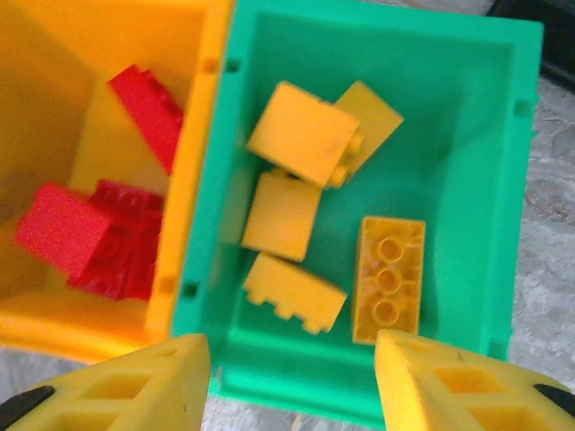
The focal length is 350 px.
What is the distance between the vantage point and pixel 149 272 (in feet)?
0.617

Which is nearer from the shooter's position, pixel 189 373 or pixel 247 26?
pixel 189 373

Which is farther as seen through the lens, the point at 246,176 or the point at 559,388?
the point at 246,176

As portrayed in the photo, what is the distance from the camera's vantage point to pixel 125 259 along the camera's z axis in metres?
0.187

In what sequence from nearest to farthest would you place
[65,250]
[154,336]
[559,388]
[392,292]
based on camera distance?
[559,388] → [154,336] → [65,250] → [392,292]

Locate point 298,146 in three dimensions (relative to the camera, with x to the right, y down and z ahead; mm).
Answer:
(4, -29, 148)

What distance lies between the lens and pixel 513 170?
5.04 inches

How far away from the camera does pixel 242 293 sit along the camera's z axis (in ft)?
0.651

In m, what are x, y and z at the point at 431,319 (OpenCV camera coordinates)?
(0.069, 0.050, 0.169)

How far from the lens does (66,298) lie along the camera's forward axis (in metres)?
0.201

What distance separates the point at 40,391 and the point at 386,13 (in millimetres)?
158

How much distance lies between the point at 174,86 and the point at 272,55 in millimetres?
77

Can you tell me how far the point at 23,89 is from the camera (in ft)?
0.580

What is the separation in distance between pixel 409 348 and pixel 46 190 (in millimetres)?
168

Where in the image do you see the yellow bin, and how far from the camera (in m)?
[199,135], 0.139 m

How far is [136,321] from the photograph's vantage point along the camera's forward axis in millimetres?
184

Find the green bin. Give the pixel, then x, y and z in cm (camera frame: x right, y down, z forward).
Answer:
(512, 180), at (8.2, -1.3, 12.8)

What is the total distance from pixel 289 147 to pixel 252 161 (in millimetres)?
25

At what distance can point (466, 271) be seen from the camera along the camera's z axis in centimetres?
14.2
